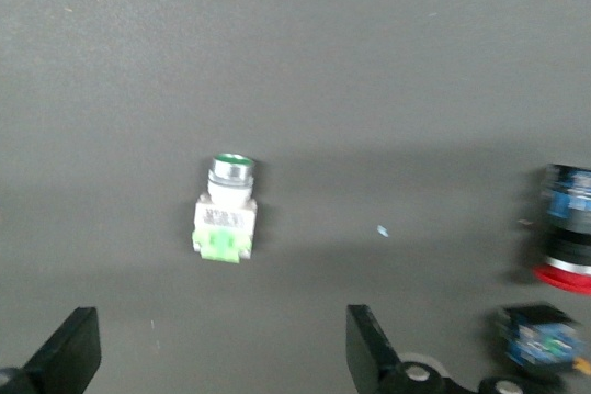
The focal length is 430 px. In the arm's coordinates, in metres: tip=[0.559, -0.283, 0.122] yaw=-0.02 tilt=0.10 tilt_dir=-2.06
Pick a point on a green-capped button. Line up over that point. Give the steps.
Green-capped button: at (224, 213)
Spot straight below the gripper: (241, 244)
Offset right in the image ≈ -0.010 m
Offset up in the image ≈ 0.020 m
Image right, in the arm's axes = (cos(yaw), sin(yaw)) = (cos(-0.02), sin(-0.02)) = (1.000, -0.020)
Image up, in the arm's axes = (-sin(yaw), cos(yaw)) = (0.020, 1.000)
Move = offset right × image right + offset up × image up = -0.010 × (1.000, -0.020) + 0.020 × (0.020, 1.000) = (-0.010, 0.020) m
Target = tip + move = (0.559, -0.283) + (-0.010, 0.020) = (0.549, -0.263) m
Length of the move = √((-0.010)² + 0.020²) = 0.022 m
Already lined up (within 0.02 m)? 0.022 ≥ 0.02, so no
